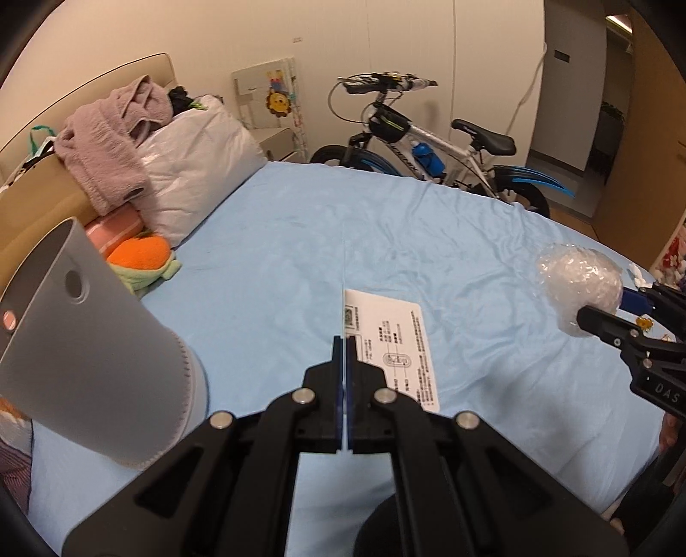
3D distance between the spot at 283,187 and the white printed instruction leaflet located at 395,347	653 millimeters
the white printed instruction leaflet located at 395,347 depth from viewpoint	170 millimeters
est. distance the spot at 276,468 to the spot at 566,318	192 millimeters
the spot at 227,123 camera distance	636 millimeters
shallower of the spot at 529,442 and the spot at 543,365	the spot at 529,442
